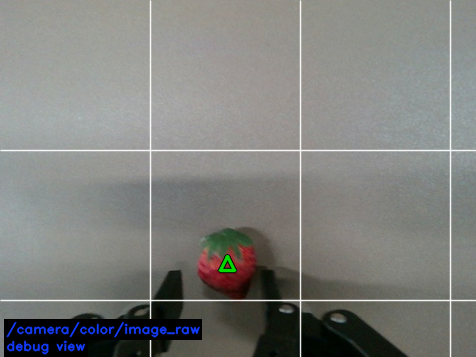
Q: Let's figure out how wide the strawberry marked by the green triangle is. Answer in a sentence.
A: Measured across, the strawberry marked by the green triangle comes to 0.03 m.
